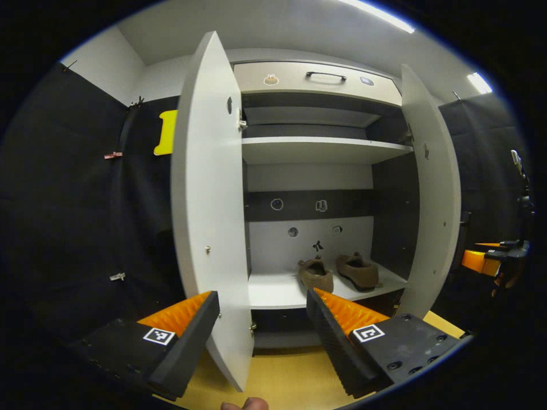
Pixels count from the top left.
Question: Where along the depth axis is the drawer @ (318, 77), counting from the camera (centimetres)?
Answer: approximately 43.6 centimetres

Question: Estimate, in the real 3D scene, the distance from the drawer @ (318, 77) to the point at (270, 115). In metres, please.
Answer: approximately 0.248 metres

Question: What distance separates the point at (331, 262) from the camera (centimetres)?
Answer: approximately 67.0 centimetres

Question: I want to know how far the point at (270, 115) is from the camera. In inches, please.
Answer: approximately 23.8 inches

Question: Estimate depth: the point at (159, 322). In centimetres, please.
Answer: approximately 7.5 centimetres

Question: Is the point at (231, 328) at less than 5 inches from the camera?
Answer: nope

